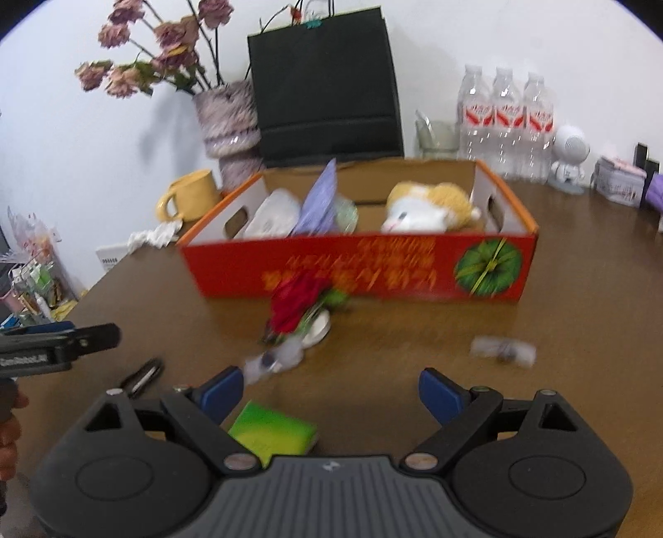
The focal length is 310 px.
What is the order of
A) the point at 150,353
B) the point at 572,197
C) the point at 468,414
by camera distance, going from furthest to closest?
1. the point at 572,197
2. the point at 150,353
3. the point at 468,414

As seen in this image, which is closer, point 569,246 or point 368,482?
point 368,482

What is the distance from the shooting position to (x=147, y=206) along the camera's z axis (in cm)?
82.0

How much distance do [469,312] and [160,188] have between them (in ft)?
2.894

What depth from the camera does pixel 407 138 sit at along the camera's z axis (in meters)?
0.550

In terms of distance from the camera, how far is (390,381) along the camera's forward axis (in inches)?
8.20

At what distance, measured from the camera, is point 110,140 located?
2.252 ft

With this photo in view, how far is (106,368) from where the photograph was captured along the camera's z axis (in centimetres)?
25.8

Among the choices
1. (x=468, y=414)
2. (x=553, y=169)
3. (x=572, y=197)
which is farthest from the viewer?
(x=553, y=169)

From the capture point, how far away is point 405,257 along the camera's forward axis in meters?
0.237

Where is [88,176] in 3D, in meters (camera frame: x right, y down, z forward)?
(-0.881, -0.445, 0.791)

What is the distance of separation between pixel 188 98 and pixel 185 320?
62.1 centimetres

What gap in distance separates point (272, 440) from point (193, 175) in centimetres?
58.4

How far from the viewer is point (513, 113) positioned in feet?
1.341

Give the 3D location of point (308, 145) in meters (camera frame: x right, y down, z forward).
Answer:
(-0.041, -0.276, 0.504)

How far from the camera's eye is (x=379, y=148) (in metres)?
0.473

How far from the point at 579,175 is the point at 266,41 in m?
0.646

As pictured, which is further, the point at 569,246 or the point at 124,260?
the point at 124,260

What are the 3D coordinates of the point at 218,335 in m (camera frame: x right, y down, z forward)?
(-0.106, 0.034, 0.273)

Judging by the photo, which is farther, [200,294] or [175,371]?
[200,294]

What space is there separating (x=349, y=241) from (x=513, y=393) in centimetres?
16.6

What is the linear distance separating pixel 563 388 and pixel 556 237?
246 mm

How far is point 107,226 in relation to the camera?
92.7 cm
